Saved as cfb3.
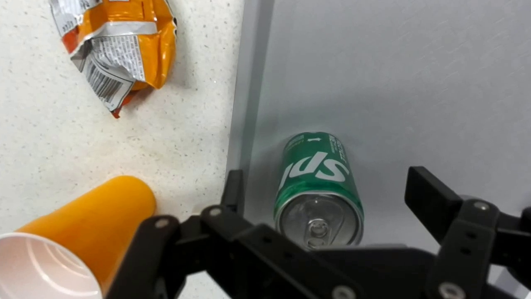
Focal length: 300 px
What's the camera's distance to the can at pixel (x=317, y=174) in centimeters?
Around 19.2 cm.
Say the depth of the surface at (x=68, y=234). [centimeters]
Depth: 21.2 cm.
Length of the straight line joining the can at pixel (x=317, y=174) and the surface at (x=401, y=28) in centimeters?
Somewhere around 13.7 cm.
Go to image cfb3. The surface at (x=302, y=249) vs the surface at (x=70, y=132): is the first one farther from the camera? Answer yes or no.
no
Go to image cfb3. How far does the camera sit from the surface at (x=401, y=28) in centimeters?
23.4 cm.
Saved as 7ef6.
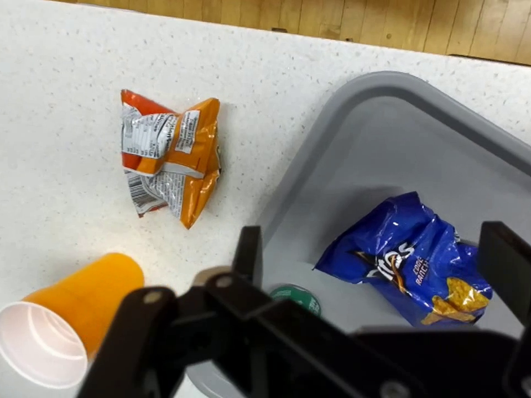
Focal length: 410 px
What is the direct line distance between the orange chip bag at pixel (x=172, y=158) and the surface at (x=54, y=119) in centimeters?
They're about 15.2 cm apart.
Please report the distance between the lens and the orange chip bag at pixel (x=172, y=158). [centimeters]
About 34.9 cm from the camera.
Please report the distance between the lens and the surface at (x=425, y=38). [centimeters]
The camera is 111.8 cm from the surface at (x=425, y=38).
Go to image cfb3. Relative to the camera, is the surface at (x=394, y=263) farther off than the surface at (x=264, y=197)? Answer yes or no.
no
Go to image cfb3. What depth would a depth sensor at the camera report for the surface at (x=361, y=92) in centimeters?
Looks like 25.5 cm.
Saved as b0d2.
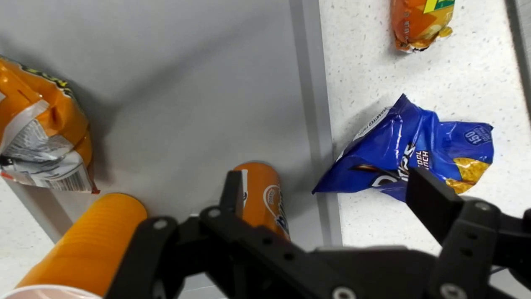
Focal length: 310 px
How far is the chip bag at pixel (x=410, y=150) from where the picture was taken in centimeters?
Maybe 25.5 cm.
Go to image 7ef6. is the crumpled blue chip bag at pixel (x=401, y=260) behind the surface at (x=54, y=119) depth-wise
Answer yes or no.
no
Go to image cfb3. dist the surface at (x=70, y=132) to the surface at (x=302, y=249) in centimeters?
About 30.0 cm, straight-line.
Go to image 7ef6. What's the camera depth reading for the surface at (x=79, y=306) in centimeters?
About 37.7 cm from the camera.
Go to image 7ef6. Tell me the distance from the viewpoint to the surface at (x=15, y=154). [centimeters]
That's 44.3 cm.
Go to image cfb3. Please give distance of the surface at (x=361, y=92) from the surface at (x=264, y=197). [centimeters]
Just about 13.5 cm.
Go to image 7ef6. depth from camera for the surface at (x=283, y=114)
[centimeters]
Roughly 35.5 cm.
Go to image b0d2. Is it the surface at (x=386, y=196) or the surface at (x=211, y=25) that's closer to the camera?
Should be the surface at (x=211, y=25).
